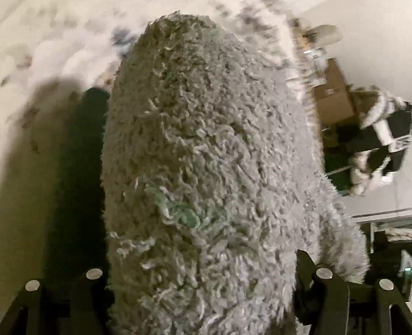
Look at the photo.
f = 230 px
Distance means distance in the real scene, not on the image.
Kindly provide the distance between the point at [163, 6] and the point at [24, 148]. Round it. Tell me briefly. -> Around 0.32m.
Is it more than 0.69m from the camera to the point at [356, 71]? (yes/no) -> yes
Report the depth value at the point at [382, 81]. Round it. Tell me briefly. -> About 1.57m.
How much more depth does the point at [85, 72] have than the point at [24, 148]? Round it. Tell me briefly. -> Around 0.05m, I think.
How much distance separates the camera from the point at [38, 179]? Round it. Tell me briefly. -> I'd say 0.16m.
Determine whether the point at [163, 6] is positioned at a distance of less than 0.7m from the camera. (yes/no) -> yes
Where along the depth axis is the point at [333, 86], counting from the camera? Round it. Tell me briefly. -> The depth is 1.49m.
